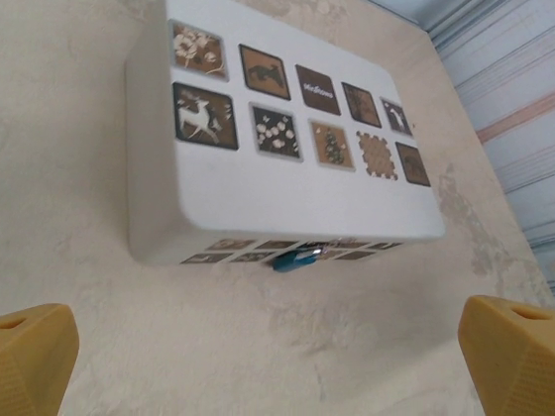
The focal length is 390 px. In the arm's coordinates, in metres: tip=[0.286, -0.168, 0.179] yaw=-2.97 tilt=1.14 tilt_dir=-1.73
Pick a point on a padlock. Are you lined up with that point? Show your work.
Padlock: at (294, 260)
Going straight down, the gripper lands at: (86, 374)
Gap right in the image ≈ 0.120 m
Gap up in the image ≈ 0.081 m
Image right, in the arm's axes = (cos(yaw), sin(yaw)) = (cos(-2.97), sin(-2.97)) = (-0.985, -0.171)
Image up, in the arm's axes = (-sin(yaw), cos(yaw)) = (0.171, -0.985)
Move = gap right × image right + gap up × image up = 0.120 × (-0.985, -0.171) + 0.081 × (0.171, -0.985) = (-0.104, -0.100) m
New position = tip + move = (0.286, -0.168) + (-0.104, -0.100) = (0.182, -0.268) m
Distance to move = √((-0.104)² + (-0.100)²) = 0.144 m
Lined up (within 0.02 m)? 0.144 ≥ 0.02, so no
